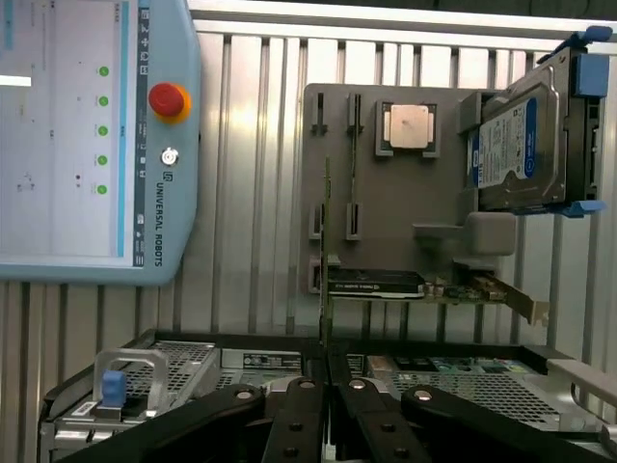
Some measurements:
How far are the point at [290, 82] and the point at [177, 162] from each other?
(A) 7.2cm
(B) 14.4cm
Answer: (B)
Is the point at [211, 313] at a shallower depth than the point at [118, 393]?
(A) No
(B) Yes
Answer: (A)
Guess how far the point at [177, 162] is from the lens.
(A) 74.2cm
(B) 153.9cm
(C) 35.8cm
Answer: (C)
Depth estimate for the point at [249, 354], please.
(A) 38.2cm
(B) 77.5cm
Answer: (A)
